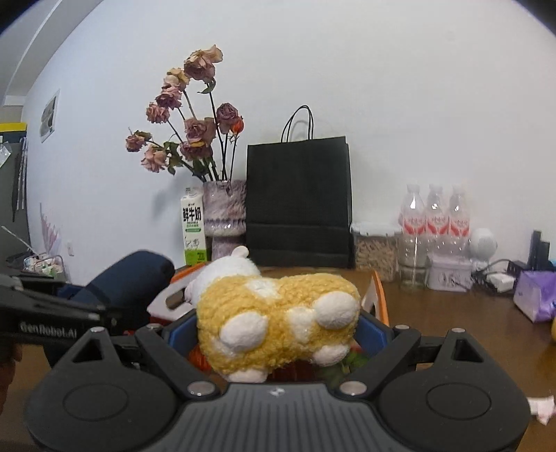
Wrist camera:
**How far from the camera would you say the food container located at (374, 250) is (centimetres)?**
It's roughly 55.1 centimetres from the lens.

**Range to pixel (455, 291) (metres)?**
It's about 0.467 metres away.

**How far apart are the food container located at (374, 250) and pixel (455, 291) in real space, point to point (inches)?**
Somewhere around 8.4 inches.

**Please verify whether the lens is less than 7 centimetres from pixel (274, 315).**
nope

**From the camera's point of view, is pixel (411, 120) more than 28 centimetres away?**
yep

